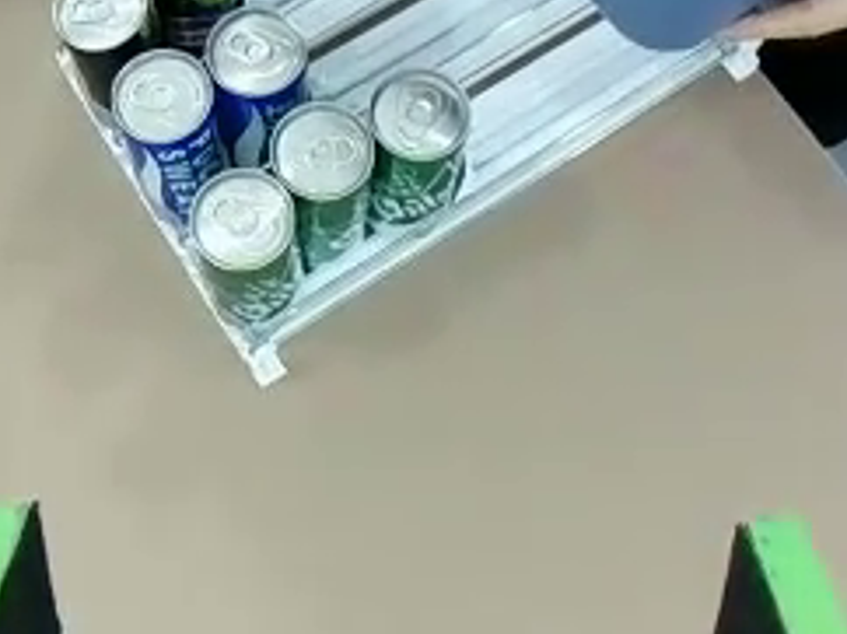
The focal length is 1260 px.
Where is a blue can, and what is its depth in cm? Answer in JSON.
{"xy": [166, 103], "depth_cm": 62.8}
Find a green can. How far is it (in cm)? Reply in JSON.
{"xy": [421, 113], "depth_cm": 63.0}
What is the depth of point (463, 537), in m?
0.692
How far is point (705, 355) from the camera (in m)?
0.729
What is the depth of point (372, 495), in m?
0.700
